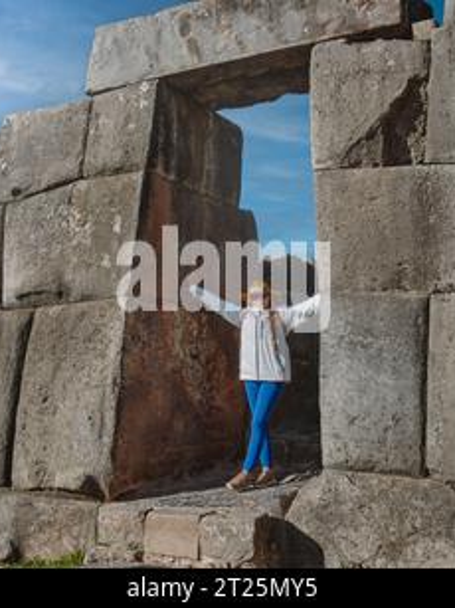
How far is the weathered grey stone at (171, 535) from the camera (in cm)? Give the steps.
Endpoints: (143, 535), (199, 535)
Real span: about 32.7 cm
Apparent span = 199 - 143 = 56 px
Focal length: about 740 px
Depth = focal length * real span / apparent span = 740 * 32.7 / 56 = 432.1 cm
